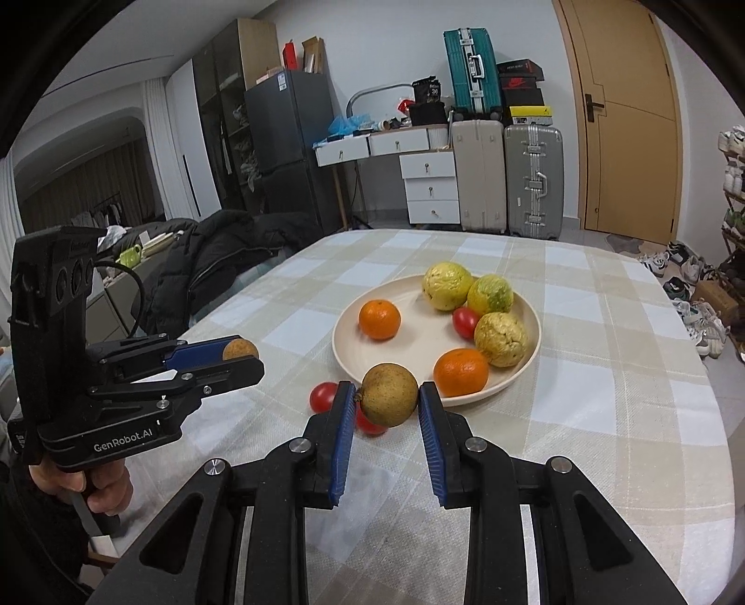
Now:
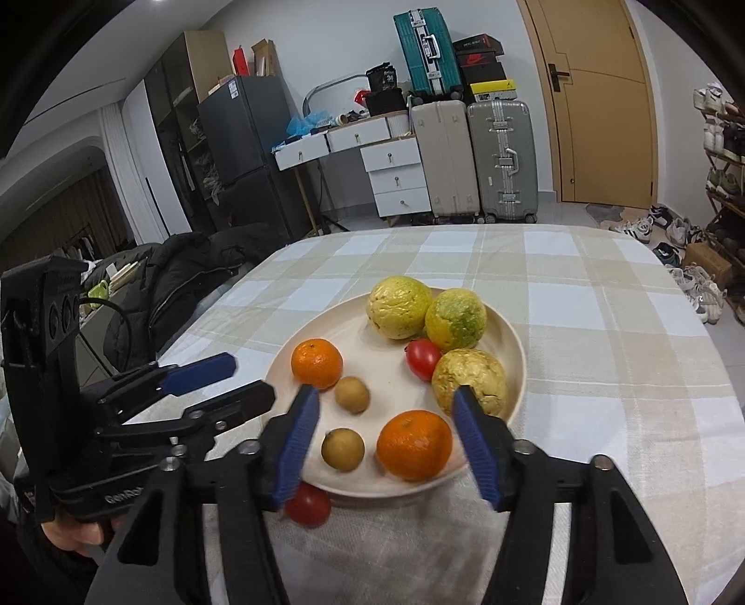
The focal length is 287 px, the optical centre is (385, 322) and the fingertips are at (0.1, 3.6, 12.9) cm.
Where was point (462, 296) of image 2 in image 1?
[498, 280]
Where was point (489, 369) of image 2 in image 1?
[516, 324]
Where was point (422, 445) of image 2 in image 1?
[470, 366]
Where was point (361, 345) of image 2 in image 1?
[413, 312]
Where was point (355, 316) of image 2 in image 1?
[409, 291]
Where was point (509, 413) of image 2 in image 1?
[526, 362]
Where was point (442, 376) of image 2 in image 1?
[483, 326]
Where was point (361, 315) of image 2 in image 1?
[413, 290]
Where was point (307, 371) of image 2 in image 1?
[375, 320]
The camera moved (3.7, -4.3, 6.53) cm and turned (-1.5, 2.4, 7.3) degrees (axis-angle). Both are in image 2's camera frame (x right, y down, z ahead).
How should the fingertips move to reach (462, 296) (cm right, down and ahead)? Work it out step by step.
Match in image 1: (498, 280)
Lens distortion: too large to triangulate
Depth by eye ≈ 20.5 cm
Right of the camera = (x − centre x) × depth ÷ focal length = (462 − 385) × 20.5 ÷ 287 = 5.5 cm
Down from the camera = (y − centre y) × depth ÷ focal length = (296 − 322) × 20.5 ÷ 287 = -1.9 cm
Offset = (right, down, depth) − fingertips = (5.5, -1.9, 20.5) − (0.1, 3.6, 12.9) = (5.4, -5.5, 7.6) cm
Between the fingers? no
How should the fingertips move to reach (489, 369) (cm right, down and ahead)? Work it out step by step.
Match in image 1: (516, 324)
Lens distortion: small
With the camera's turn undone = (516, 324) rotated by (1.5, -2.4, -7.3) degrees = (501, 301)
Parallax in y = 301 − 369 = -68 px
Pixels from centre = 301 − 322 = -21 px
Depth = (focal length × move down − pixels from centre × move ahead) ÷ parallax = (287 × (-4.3) − (-21) × 6.53) ÷ (-68) = (-1234.1 − (-137.13)) ÷ (-68) = -1096.97 ÷ (-68) = 16.1 cm
Right of the camera ≈ 6.1 cm
Down from the camera ≈ 2.8 cm
Offset = (right, down, depth) − fingertips = (6.1, 2.8, 16.1) − (0.1, 3.6, 12.9) = (6.0, -0.8, 3.2) cm
Between the fingers? no
